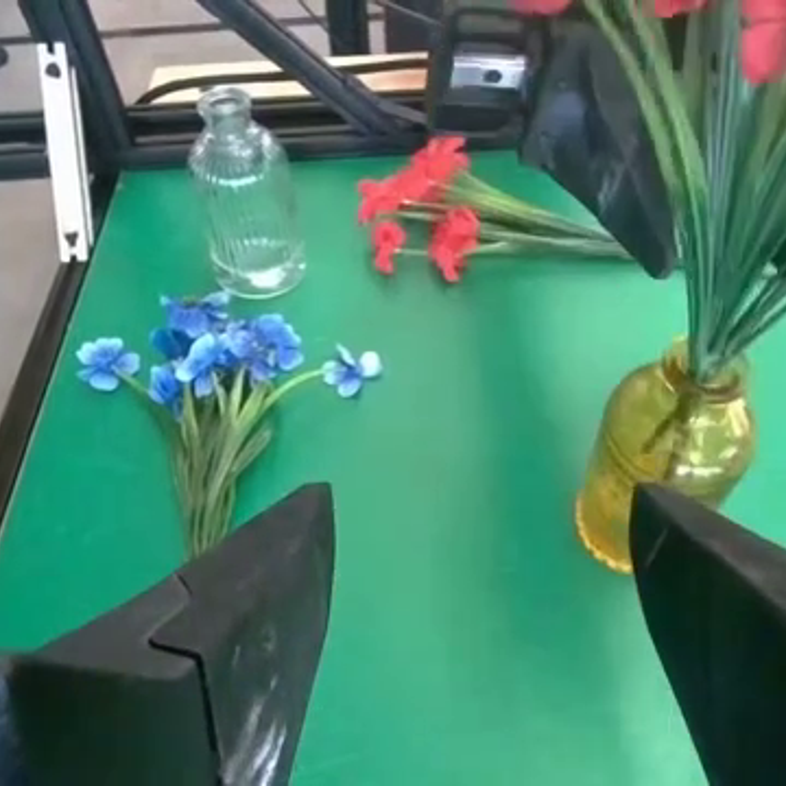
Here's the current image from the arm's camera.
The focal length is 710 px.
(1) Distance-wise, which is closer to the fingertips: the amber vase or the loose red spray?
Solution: Weighing the amber vase against the loose red spray, the one closer to the hand is the amber vase.
